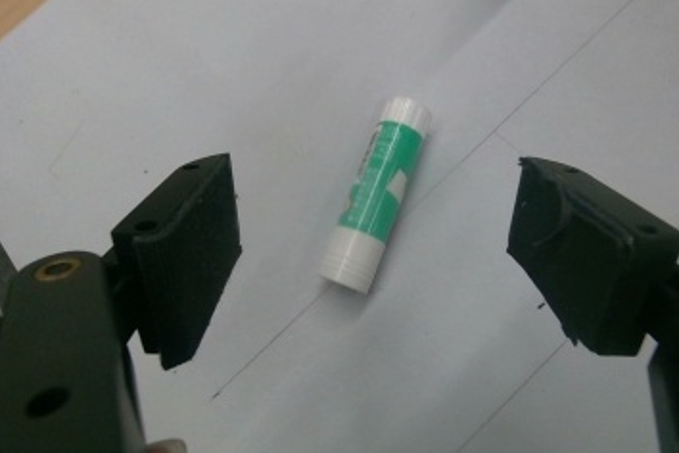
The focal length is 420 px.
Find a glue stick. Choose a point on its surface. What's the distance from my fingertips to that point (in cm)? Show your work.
Where the fingertips would meet: pixel (365, 204), depth: about 10.8 cm
Glue stick: pixel (374, 194), depth: about 19.4 cm
Forward = object depth - fingertip depth = 19.4 - 10.8 = 8.6 cm
Right of the fingertips: about 0.8 cm
Down from the fingertips: about -0.8 cm
Distance = sqrt(forward^2 + right^2 + down^2) = sqrt(8.6^2 + 0.8^2 + (-0.8)^2) = 8.7 cm
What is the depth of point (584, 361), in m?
0.18
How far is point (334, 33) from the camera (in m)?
0.25
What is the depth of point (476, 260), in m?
0.20
